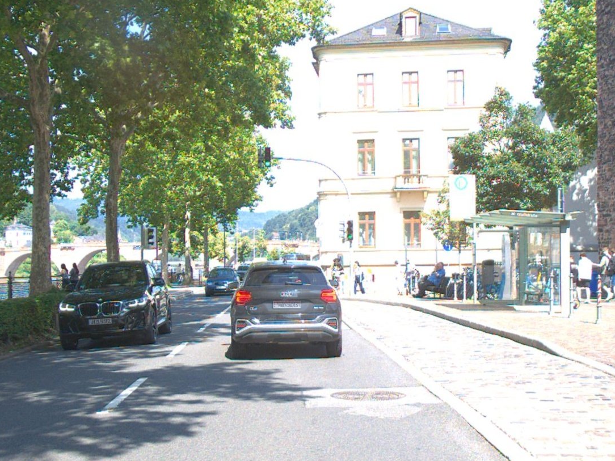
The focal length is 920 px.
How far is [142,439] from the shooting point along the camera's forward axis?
26.0ft

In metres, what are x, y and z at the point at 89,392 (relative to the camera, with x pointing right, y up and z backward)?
(-2.69, -1.91, -11.23)

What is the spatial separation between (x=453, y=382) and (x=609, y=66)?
33158 millimetres

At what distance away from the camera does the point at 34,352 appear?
713 inches

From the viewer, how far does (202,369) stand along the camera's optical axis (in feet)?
42.7

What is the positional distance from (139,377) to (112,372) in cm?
113

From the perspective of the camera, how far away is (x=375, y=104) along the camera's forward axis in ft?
181

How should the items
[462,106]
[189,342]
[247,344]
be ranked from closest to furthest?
[247,344], [189,342], [462,106]

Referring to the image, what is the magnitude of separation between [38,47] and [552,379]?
18.8 metres

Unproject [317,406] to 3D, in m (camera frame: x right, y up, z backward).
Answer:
(0.10, -1.73, -9.40)

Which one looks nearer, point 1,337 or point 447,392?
point 447,392

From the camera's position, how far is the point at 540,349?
47.6 feet

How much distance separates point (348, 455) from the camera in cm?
714

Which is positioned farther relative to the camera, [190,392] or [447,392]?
[190,392]

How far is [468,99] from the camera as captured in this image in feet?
180

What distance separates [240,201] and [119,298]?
5513cm

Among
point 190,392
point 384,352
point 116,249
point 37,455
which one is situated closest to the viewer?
point 37,455

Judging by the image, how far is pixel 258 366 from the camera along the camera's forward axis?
13.4 meters

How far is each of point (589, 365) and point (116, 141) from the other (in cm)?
2747

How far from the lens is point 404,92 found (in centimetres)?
5540

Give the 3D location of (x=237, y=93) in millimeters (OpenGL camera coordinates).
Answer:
(-2579, 4783, -33700)

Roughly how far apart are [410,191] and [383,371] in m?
42.9

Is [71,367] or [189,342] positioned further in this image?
[189,342]
